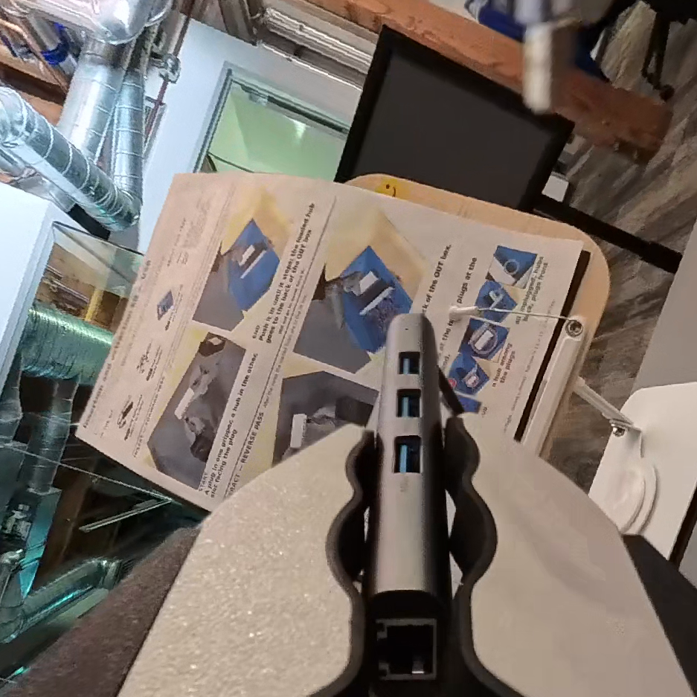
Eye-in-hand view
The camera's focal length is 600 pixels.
The dark grey USB hub at (405, 496) lies at roughly 4.1 inches from the camera.
The depth of the spot at pixel (561, 182) minus the depth of the spot at pixel (189, 282) comes out to 147.6 inches.
Of the white stand at (673, 434) and the spot at pixel (245, 156), the camera is farther from the spot at pixel (245, 156).
The spot at pixel (505, 314) lies at roughly 17.5 inches from the camera.
The wooden board at (588, 309) lies at roughly 16.9 inches from the camera.
The range from the camera to the spot at pixel (654, 34) is 124.5 inches.
Seen from the camera, of the spot at pixel (561, 579) and the spot at pixel (276, 335) the further one is the spot at pixel (276, 335).
